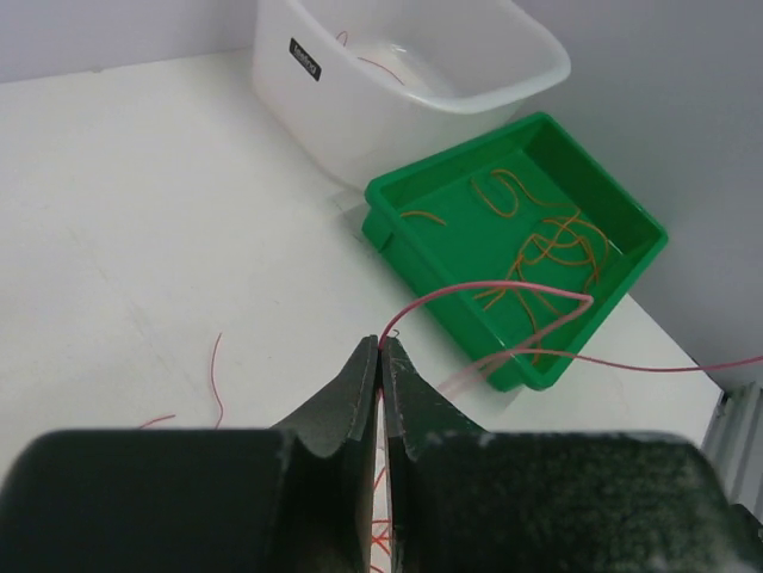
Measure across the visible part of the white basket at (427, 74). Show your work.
Real span: about 30.6 cm
Opposite edges: (258, 94), (535, 94)
Span in pixels = 535 - 258 = 277 px
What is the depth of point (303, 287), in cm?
42.7
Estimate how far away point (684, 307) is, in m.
0.652
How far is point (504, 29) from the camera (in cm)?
61.5
